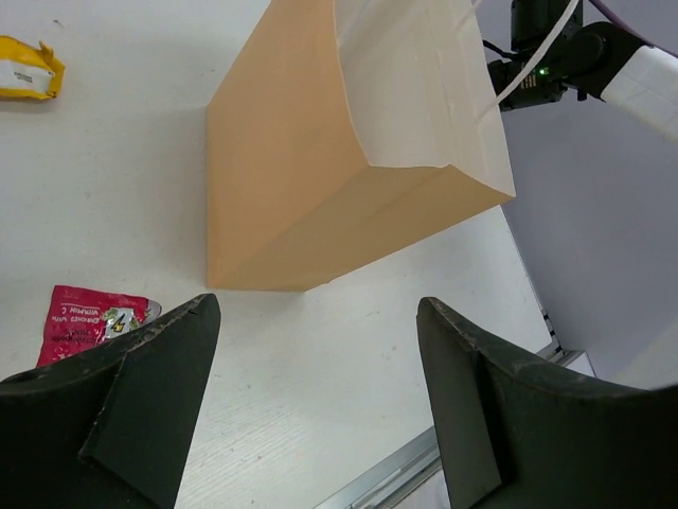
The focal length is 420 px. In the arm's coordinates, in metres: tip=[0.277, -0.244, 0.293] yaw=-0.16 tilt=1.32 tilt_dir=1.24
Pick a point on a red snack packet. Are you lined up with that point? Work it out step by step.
Red snack packet: at (86, 317)
Where the gripper would land, going straight down: (152, 375)
Gap right in the image: about -0.061 m
Gap up in the image: about 0.041 m
Image right, in the arm's axes = (cos(yaw), sin(yaw)) = (cos(-0.16), sin(-0.16)) = (0.987, -0.159)
Image up, in the arm's axes = (-sin(yaw), cos(yaw)) = (0.159, 0.987)
Move = gap right * image right + gap up * image up = -0.061 * (0.987, -0.159) + 0.041 * (0.159, 0.987) = (-0.054, 0.050) m
New position = tip + move = (0.277, -0.244) + (-0.054, 0.050) = (0.223, -0.194) m
Length of the move = sqrt((-0.054)^2 + 0.050^2) = 0.074 m
Lined up (within 0.02 m)? 0.074 >= 0.02, so no
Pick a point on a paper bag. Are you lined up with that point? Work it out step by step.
Paper bag: at (352, 147)
Where the gripper would land, going straight down: (152, 375)
Gap right in the image: about 0.024 m
Gap up in the image: about 0.084 m
Image right, in the arm's axes = (cos(yaw), sin(yaw)) = (cos(-0.16), sin(-0.16)) = (0.987, -0.159)
Image up, in the arm's axes = (-sin(yaw), cos(yaw)) = (0.159, 0.987)
Move = gap right * image right + gap up * image up = 0.024 * (0.987, -0.159) + 0.084 * (0.159, 0.987) = (0.037, 0.079) m
New position = tip + move = (0.277, -0.244) + (0.037, 0.079) = (0.314, -0.165) m
Length of the move = sqrt(0.037^2 + 0.079^2) = 0.087 m
Lined up (within 0.02 m)? 0.087 >= 0.02, so no
